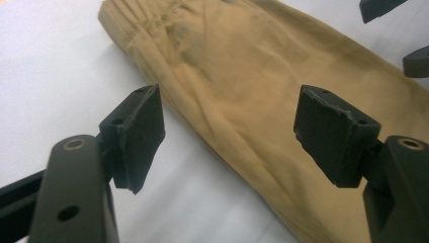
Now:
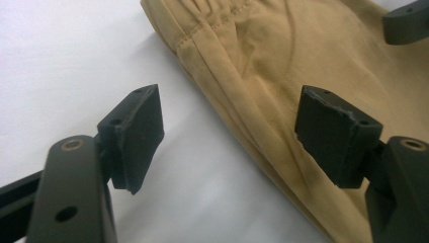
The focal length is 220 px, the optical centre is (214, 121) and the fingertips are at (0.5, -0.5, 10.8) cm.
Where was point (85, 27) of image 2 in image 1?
[61, 41]
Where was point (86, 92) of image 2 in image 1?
[62, 89]
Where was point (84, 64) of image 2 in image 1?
[60, 68]
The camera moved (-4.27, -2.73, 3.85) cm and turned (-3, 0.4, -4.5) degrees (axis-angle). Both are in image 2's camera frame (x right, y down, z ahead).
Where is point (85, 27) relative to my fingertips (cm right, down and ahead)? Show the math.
In image 1: (61, 41)
Lens distortion: small
With the camera's turn undone = (61, 41) rotated by (3, -0.4, 4.5) degrees = (63, 15)
Disparity in x = 63 − 85 = -22 px
Pixels from centre = 63 − 214 = -151 px
Depth = (focal length × move right − pixels from centre × move ahead) / disparity = (220 × (-4.27) − (-151) × 3.85) / (-22) = (-939.4 − (-581.35)) / (-22) = -358.05 / (-22) = 16.3 cm
Right of the camera = (x − centre x) × depth / focal length = (85 − 214) × 16.3 / 220 = -9.6 cm
Down from the camera = (y − centre y) × depth / focal length = (27 − 121) × 16.3 / 220 = -7.0 cm
From the fingertips = (right, down, depth) − fingertips = (-9.6, -7.0, 16.3) − (0.5, -0.5, 10.8) = (-10.1, -6.5, 5.5) cm
Is that point where the fingertips would close? no
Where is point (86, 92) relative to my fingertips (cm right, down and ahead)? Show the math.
In image 1: (62, 89)
Lens distortion: small
With the camera's turn undone = (62, 89) rotated by (3, -0.4, 4.5) degrees = (62, 65)
Disparity in y = 65 − 92 = -27 px
Pixels from centre = 65 − 121 = -56 px
Depth = (focal length × move down − pixels from centre × move ahead) / disparity = (220 × (-2.73) − (-56) × 3.85) / (-27) = (-600.6 − (-215.6)) / (-27) = -385 / (-27) = 14.3 cm
Right of the camera = (x − centre x) × depth / focal length = (86 − 214) × 14.3 / 220 = -8.3 cm
Down from the camera = (y − centre y) × depth / focal length = (92 − 121) × 14.3 / 220 = -1.9 cm
From the fingertips = (right, down, depth) − fingertips = (-8.3, -1.9, 14.3) − (0.5, -0.5, 10.8) = (-8.8, -1.4, 3.5) cm
Is that point where the fingertips would close? no
